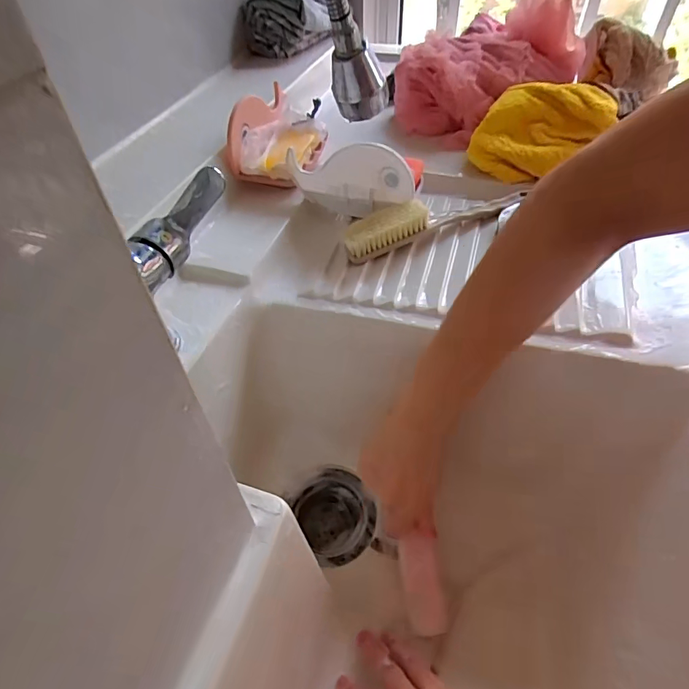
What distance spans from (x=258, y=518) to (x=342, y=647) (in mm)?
330

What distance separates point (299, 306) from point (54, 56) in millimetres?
594

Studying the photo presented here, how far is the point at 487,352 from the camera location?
34.2 centimetres

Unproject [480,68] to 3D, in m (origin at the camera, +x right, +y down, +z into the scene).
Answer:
(0.172, -0.349, 0.568)

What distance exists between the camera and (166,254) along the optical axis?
0.362 metres

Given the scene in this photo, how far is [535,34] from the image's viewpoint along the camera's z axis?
599 millimetres

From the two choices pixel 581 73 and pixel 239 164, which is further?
pixel 581 73

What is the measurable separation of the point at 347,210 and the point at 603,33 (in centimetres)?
46.8

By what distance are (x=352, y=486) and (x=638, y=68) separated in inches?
26.64

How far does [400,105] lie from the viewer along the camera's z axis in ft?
2.032

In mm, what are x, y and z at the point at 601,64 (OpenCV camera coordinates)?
(360, -393, 629)

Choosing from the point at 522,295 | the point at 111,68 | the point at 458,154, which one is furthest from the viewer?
the point at 111,68

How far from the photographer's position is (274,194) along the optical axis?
0.528m

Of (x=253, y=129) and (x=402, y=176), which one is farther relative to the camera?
(x=253, y=129)

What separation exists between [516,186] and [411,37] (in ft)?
3.895

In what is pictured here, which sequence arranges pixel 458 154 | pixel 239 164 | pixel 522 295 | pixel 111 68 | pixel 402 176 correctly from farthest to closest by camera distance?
1. pixel 111 68
2. pixel 458 154
3. pixel 239 164
4. pixel 402 176
5. pixel 522 295

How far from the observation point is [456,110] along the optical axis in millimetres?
587

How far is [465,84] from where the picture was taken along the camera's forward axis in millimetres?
567

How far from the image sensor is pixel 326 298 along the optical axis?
44.5 cm

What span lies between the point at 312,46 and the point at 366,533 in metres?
0.730

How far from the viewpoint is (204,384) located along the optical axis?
0.409 meters

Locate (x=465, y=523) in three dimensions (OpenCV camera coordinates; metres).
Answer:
(0.137, 0.203, 0.510)
